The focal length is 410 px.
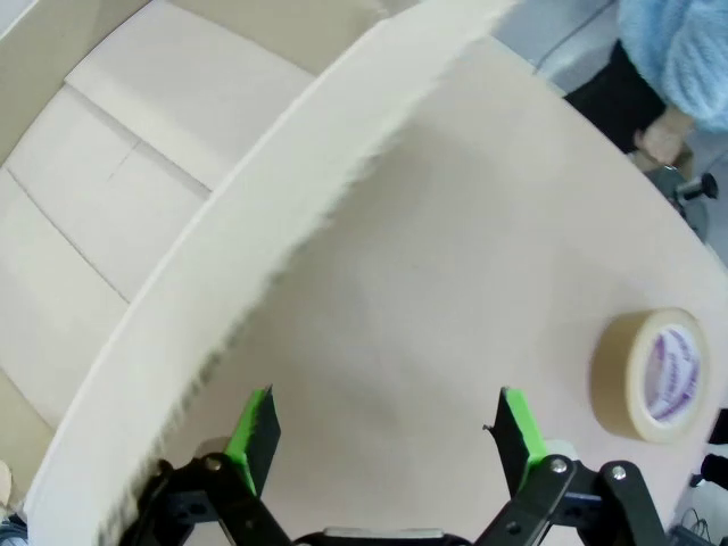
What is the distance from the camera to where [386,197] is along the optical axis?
28.4 cm

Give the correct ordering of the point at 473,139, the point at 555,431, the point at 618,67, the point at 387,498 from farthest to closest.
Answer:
the point at 618,67 > the point at 473,139 > the point at 555,431 > the point at 387,498

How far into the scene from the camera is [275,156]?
17.6 centimetres

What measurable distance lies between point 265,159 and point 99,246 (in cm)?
16.9

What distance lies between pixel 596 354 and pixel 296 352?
233 millimetres

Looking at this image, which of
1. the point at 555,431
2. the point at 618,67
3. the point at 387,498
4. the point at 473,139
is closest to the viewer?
the point at 387,498

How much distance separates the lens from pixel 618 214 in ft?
1.022

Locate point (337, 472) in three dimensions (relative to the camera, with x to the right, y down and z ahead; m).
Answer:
(-0.018, 0.128, 0.253)

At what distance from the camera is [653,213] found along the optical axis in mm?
318

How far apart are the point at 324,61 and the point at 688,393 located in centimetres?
39.5

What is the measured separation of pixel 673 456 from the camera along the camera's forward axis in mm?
287

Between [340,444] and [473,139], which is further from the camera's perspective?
[473,139]

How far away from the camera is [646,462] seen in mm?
282

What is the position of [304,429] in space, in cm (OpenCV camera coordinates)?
(-4.0, 9.7, 25.5)

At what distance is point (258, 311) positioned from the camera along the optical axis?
0.862ft

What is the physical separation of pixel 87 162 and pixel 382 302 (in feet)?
0.843

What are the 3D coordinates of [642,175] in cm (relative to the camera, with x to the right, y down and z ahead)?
(27.3, -10.5, 32.2)

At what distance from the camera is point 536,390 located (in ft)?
0.915

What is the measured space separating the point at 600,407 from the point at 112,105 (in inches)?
18.37

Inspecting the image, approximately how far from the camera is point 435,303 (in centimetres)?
27.8

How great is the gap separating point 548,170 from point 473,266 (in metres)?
0.114

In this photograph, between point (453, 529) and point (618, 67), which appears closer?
point (453, 529)

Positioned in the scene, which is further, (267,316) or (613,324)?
(613,324)
